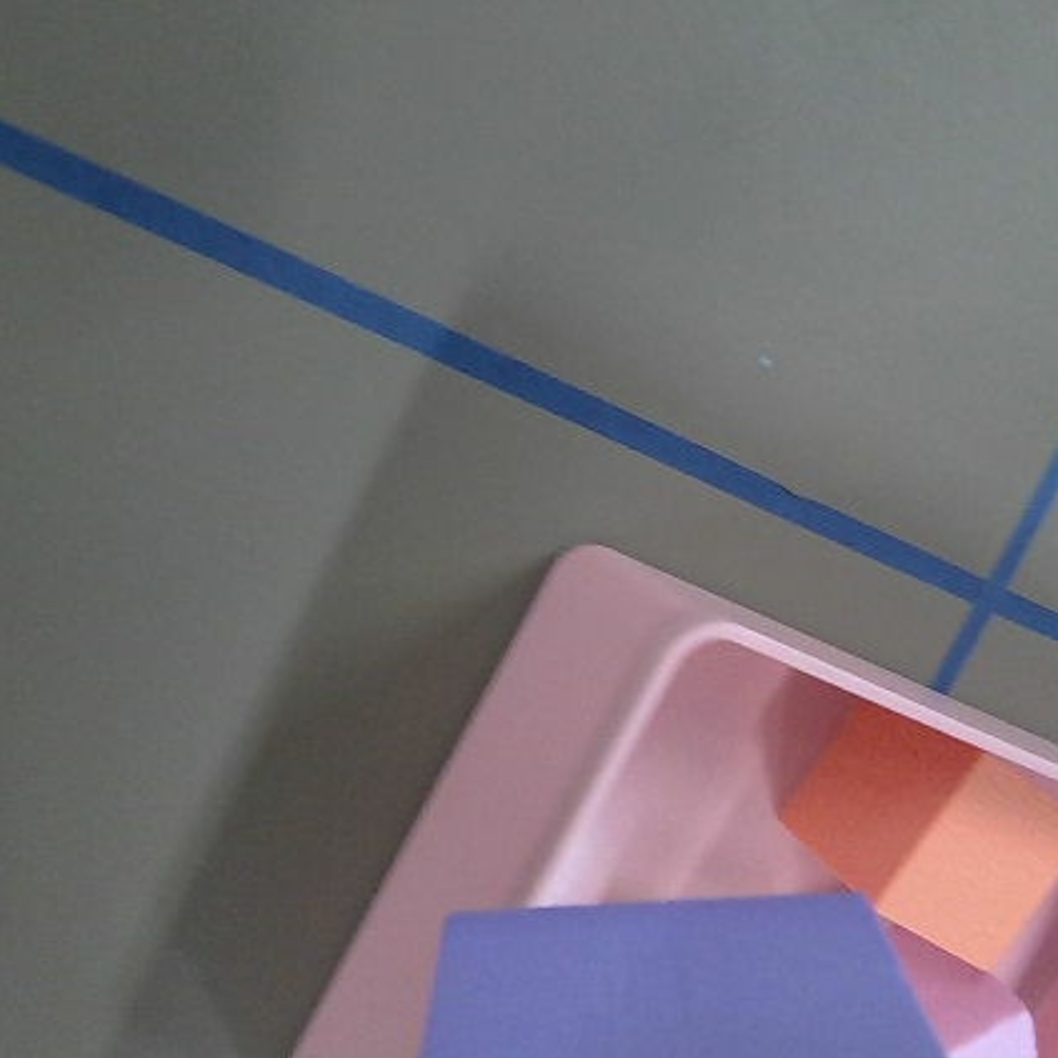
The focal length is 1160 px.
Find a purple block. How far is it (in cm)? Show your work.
Position in the image: (711, 1016)
Edge pixels: (431, 1017), (924, 1017)
Size in the image = 924 - 431 = 493 px
True size ≈ 5.6 cm
Distance = focal length · true size / size in the image = 1160 · 5.6 / 493 = 13.2 cm
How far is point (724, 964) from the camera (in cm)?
14.0
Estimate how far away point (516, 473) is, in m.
0.35
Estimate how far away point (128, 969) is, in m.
0.35
